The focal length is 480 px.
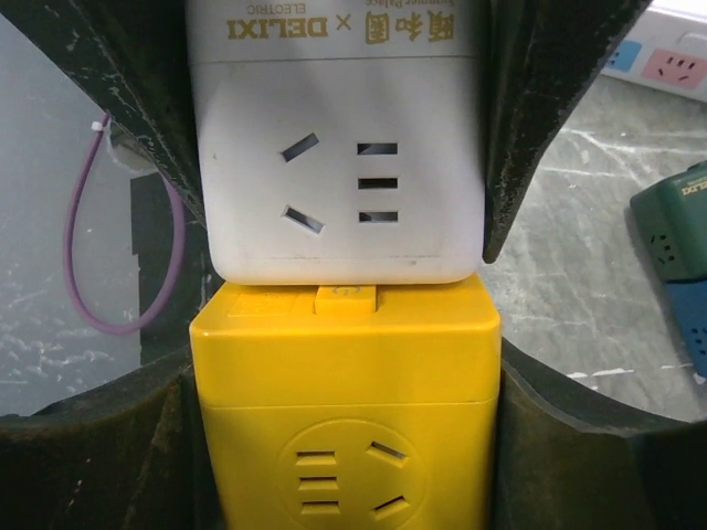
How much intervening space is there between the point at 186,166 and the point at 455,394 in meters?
0.07

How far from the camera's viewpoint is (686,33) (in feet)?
0.84

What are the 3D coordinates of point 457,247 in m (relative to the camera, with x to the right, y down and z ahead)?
(0.021, -0.003, 0.094)

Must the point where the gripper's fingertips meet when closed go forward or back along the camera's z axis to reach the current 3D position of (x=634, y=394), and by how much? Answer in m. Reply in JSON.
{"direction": "forward", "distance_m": 0.138}

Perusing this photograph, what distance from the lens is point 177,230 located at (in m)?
0.39

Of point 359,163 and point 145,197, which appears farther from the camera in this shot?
point 145,197

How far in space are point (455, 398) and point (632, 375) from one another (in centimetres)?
25.5

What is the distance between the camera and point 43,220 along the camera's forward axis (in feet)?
1.39

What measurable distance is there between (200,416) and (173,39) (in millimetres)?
74

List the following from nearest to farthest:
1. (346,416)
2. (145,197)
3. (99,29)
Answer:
1. (99,29)
2. (346,416)
3. (145,197)

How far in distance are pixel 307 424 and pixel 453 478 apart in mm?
32

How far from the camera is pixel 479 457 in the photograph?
95 mm

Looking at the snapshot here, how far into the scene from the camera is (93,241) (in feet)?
1.33

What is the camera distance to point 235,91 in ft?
0.29

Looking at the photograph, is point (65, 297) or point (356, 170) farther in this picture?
point (65, 297)

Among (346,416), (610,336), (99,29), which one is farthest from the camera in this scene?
(610,336)

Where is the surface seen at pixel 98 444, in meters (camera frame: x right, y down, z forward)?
(-0.034, 0.024, 0.066)

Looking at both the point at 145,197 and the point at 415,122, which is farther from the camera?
the point at 145,197

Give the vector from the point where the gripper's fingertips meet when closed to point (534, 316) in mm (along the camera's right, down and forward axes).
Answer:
(117, 16, 161)

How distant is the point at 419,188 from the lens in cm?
9.1

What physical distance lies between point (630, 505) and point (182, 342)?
352mm

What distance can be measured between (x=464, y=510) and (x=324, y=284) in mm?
55

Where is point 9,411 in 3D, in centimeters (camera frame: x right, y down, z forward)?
(-27.7, 11.8, 39.8)

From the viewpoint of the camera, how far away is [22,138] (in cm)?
44.7

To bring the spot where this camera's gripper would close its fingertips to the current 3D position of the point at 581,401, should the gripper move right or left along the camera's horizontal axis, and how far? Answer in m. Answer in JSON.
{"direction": "right", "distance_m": 0.036}

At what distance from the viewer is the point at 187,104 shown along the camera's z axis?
97mm

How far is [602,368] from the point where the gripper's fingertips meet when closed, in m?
0.22
